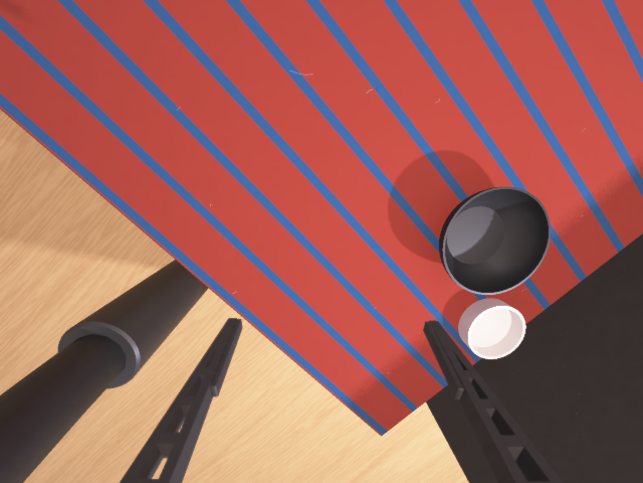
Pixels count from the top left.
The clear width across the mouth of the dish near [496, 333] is 6.7 cm.
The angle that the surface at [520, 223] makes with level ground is 50°.
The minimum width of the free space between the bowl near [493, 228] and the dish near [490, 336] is 3.2 cm.
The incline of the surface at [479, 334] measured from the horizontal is 0°.
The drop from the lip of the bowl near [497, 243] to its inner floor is 3.6 cm.
